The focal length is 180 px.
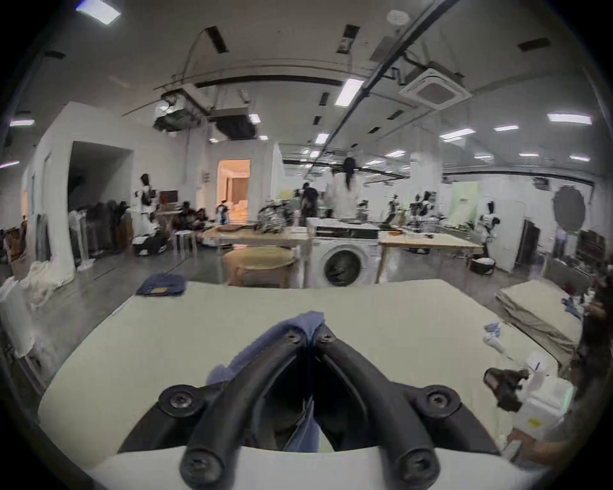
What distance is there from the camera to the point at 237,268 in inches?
60.90

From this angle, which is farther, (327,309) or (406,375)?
(327,309)

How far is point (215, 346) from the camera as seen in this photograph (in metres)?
0.505

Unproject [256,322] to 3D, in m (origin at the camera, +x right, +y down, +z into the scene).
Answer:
(-0.203, 0.311, 0.674)

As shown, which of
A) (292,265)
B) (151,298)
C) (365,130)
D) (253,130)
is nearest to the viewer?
(151,298)

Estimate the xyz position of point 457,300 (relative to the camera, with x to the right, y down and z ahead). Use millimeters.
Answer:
(926, 338, 830)

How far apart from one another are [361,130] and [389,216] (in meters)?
5.221

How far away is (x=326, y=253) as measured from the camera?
1.481 m

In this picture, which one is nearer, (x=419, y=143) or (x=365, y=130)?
(x=419, y=143)

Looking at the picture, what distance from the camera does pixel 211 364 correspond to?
42.8cm

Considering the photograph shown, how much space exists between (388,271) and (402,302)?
2233 millimetres

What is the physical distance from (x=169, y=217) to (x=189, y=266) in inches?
73.42

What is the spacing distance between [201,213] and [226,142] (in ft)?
11.616

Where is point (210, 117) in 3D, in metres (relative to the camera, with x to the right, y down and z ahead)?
(-2.659, -3.552, 3.755)

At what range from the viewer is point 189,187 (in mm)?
4826

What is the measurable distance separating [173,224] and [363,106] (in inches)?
308.74

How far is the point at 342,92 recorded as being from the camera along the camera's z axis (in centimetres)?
285.3

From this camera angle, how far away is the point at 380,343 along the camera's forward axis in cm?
58.3

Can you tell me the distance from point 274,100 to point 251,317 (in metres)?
7.992

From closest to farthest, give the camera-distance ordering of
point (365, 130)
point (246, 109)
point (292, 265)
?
point (292, 265) < point (246, 109) < point (365, 130)

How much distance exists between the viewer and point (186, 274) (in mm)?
2164

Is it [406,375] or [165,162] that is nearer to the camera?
[406,375]

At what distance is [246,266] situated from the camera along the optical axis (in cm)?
156.5
